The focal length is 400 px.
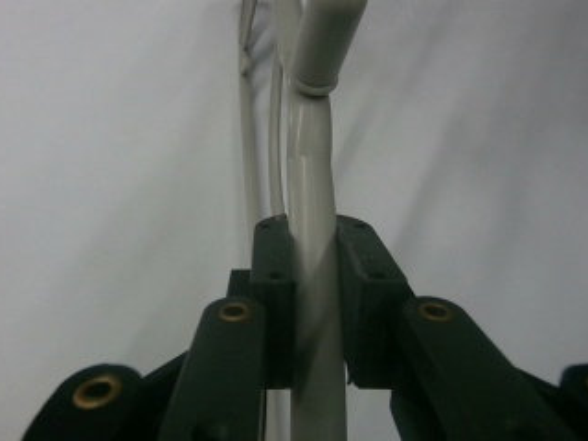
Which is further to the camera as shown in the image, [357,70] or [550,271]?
[357,70]

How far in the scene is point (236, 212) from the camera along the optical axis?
0.21 meters

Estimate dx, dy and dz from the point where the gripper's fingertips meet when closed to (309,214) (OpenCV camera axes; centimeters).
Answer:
(-0.1, -0.9, -1.4)

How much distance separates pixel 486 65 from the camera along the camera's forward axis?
258mm

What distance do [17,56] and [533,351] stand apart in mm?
363

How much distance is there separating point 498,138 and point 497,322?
0.353ft

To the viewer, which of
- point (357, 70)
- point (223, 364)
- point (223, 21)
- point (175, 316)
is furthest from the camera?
point (223, 21)

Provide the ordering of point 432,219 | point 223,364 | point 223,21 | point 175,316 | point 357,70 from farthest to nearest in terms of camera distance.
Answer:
point 223,21 → point 357,70 → point 432,219 → point 175,316 → point 223,364

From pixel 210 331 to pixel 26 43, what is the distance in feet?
1.06

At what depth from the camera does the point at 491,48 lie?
0.871ft

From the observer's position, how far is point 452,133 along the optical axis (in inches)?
9.14

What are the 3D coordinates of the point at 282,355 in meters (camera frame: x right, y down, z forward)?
(-0.002, 0.026, 0.078)

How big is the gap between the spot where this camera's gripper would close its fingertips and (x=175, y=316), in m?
0.10

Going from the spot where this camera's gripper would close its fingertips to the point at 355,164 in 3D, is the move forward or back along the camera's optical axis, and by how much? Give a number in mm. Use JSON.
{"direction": "forward", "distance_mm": 110}

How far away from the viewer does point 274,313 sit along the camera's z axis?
7.7 cm

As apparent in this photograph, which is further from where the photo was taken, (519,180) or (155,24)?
(155,24)

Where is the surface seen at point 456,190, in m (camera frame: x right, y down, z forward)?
(0.086, -0.016, 0.214)

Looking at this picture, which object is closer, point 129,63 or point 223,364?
point 223,364

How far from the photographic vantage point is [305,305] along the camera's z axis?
0.292 ft

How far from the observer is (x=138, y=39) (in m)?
0.28

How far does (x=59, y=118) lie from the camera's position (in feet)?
0.81

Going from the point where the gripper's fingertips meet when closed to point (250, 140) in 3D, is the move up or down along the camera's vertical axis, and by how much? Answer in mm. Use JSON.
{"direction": "up", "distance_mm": 54}

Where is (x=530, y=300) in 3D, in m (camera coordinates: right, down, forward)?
(0.107, 0.036, 0.185)

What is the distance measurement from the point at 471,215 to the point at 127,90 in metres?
0.22

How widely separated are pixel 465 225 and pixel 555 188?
0.06 metres

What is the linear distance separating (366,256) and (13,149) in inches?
9.65

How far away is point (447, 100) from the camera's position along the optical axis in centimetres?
24.5
